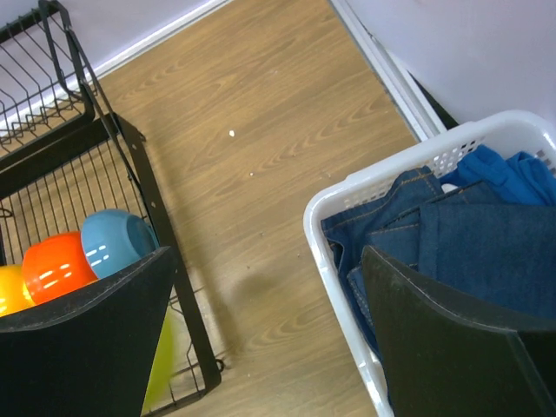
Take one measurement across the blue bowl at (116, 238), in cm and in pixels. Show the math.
Actual span ≈ 8.6 cm
Opposite edges: (85, 252), (145, 222)
Span in pixels = sqrt((145 - 85)^2 + (252 - 222)^2) = 67 px
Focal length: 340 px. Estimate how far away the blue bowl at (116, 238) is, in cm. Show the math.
Depth = focal length * actual span / span in pixels = 340 * 8.6 / 67 = 43.6 cm
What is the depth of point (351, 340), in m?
0.324
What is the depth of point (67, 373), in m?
0.076
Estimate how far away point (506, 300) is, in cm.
30.5
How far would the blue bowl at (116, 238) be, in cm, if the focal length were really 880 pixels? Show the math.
Depth = focal length * actual span / span in pixels = 880 * 8.6 / 67 = 113.0 cm
